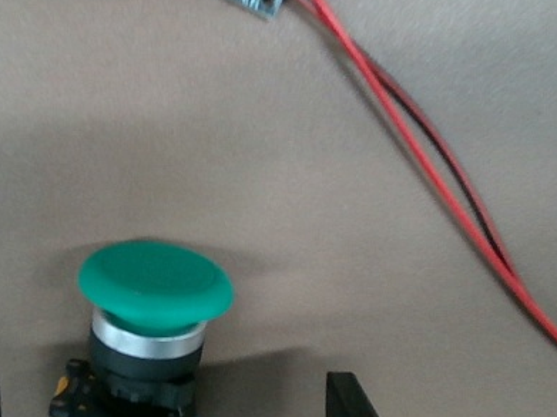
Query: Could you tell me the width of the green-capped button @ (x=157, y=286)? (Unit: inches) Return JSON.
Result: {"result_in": 1.4}
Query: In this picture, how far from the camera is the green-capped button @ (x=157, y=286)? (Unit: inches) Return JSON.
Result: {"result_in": 5.2}
